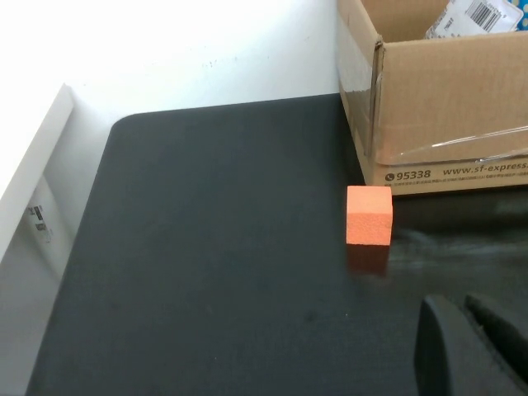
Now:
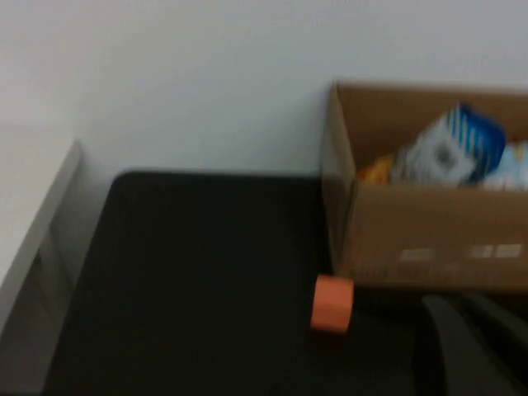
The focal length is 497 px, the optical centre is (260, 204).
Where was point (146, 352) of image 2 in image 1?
[158, 288]
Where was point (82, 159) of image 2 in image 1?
[75, 109]
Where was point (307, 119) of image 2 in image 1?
[316, 27]
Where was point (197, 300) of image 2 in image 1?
[212, 231]
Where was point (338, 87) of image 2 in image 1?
out of view
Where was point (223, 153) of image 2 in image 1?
[228, 82]
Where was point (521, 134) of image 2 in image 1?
out of view
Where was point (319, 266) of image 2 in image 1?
[349, 182]
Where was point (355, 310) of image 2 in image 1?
[397, 220]
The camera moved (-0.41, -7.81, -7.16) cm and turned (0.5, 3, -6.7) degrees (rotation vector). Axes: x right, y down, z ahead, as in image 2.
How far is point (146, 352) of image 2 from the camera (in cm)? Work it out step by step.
Same point in image 1: (158, 288)
Lens distortion: small
With the camera's turn undone = (158, 288) rotated by (-0.5, -3, 6.7) degrees = (121, 279)
Shift in y = 279 - 352 = -73 px
Pixels from centre = 279 - 204 = 75 px
Depth = (focal length · move down - pixels from centre · move ahead) / shift = (497 · (-7.81) - 75 · (-7.16)) / (-73) = (-3881.57 - (-537)) / (-73) = -3344.57 / (-73) = 45.8 cm
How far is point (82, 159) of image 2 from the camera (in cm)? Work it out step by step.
Same point in image 1: (75, 109)
Lens distortion: small
With the camera's turn undone = (75, 109) rotated by (-0.5, -3, 6.7) degrees = (58, 89)
Shift in y = 89 - 159 = -70 px
Pixels from centre = 89 - 204 = -115 px
Depth = (focal length · move down - pixels from centre · move ahead) / shift = (497 · (-7.81) - (-115) · (-7.16)) / (-70) = (-3881.57 - 823.4) / (-70) = -4704.97 / (-70) = 67.2 cm
